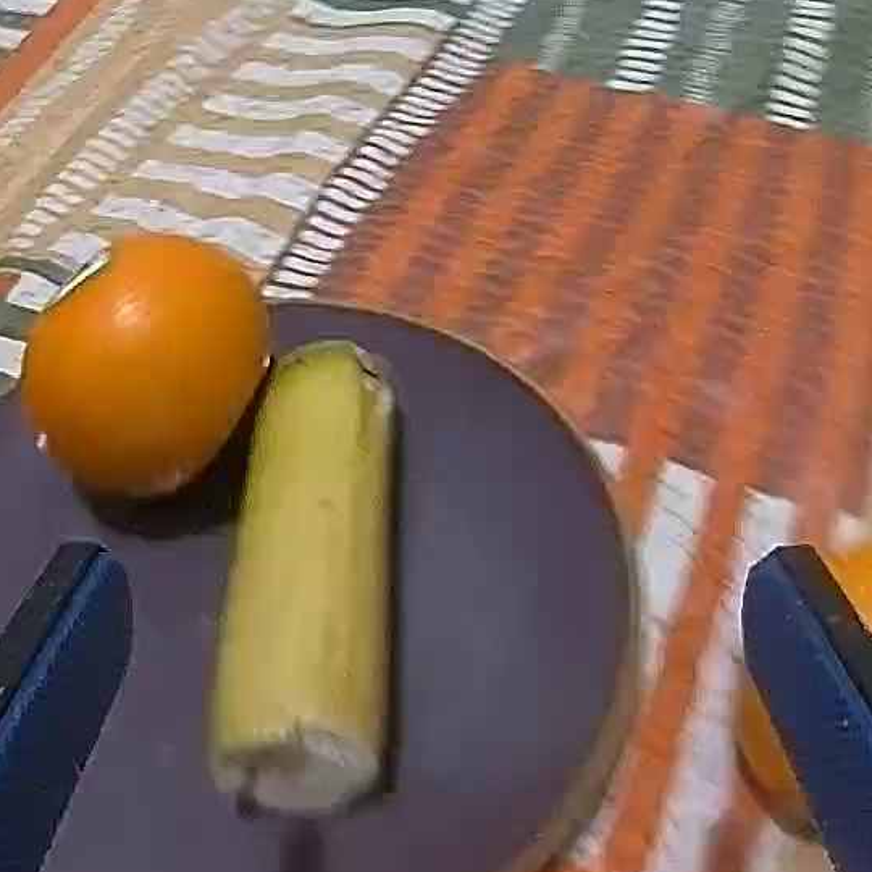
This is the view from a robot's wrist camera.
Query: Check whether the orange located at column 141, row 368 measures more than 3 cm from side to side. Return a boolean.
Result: True
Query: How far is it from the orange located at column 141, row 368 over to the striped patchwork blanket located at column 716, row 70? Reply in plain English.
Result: The estimated distance from the striped patchwork blanket located at column 716, row 70 to the orange located at column 141, row 368 is 27 cm.
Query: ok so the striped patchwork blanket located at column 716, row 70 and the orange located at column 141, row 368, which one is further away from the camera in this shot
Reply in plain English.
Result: For the striped patchwork blanket located at column 716, row 70 versus the orange located at column 141, row 368, the deeper object is the striped patchwork blanket.
